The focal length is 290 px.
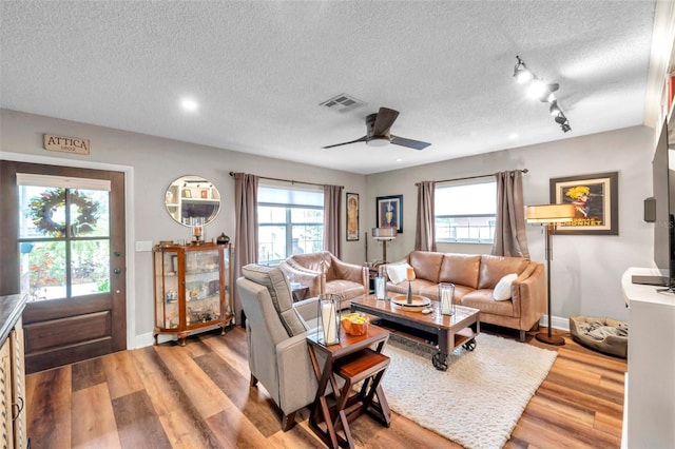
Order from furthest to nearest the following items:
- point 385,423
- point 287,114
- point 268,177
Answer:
point 268,177, point 287,114, point 385,423

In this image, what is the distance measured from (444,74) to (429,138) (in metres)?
1.64

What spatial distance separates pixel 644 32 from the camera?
1688mm

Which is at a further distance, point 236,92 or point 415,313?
point 415,313

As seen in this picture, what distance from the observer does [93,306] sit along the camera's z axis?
10.5 feet

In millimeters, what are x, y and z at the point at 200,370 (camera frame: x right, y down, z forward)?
(-1332, 1425, 2857)

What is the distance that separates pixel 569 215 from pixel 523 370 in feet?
5.56

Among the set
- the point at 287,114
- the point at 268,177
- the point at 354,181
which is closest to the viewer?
the point at 287,114

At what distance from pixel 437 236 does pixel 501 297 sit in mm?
1815

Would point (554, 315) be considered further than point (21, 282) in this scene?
Yes

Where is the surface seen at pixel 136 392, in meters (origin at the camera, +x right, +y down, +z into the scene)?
(-1.71, 1.43, 2.49)

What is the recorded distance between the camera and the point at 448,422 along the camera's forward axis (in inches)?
80.6

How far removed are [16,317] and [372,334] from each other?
6.56 ft

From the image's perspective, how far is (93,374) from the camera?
9.22 ft

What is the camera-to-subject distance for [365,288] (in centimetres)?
457

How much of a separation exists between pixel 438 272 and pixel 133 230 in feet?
13.9

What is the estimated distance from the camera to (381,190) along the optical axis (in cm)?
607

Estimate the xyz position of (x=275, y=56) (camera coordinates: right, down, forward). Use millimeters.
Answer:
(-406, -1107, 1928)

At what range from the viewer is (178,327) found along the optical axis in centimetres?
350

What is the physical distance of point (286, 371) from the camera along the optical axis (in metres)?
1.93

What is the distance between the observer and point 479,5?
1.49m

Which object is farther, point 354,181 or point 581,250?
point 354,181

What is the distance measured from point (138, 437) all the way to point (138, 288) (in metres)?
1.94
